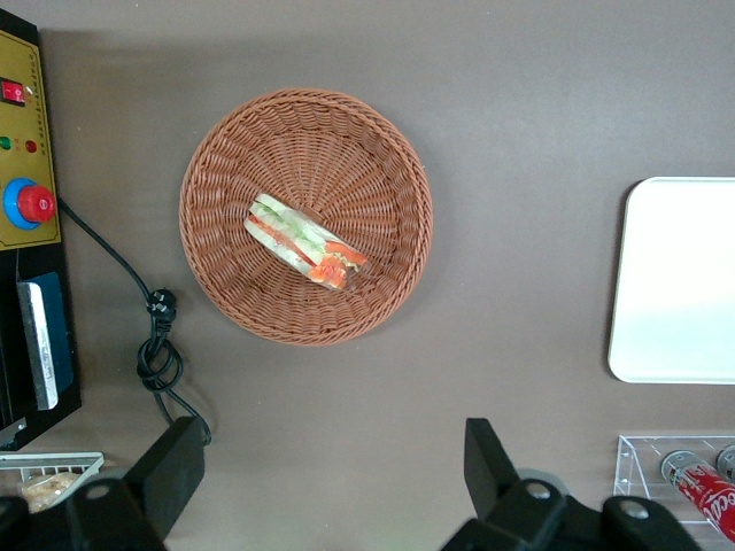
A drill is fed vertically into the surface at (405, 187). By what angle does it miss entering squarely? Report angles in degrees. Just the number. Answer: 62
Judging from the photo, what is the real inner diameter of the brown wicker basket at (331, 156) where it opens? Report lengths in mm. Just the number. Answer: 273
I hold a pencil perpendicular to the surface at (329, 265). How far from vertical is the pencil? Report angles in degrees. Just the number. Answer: 69
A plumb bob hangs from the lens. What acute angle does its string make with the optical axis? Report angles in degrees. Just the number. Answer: 11
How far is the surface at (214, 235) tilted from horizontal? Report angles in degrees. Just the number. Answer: 57
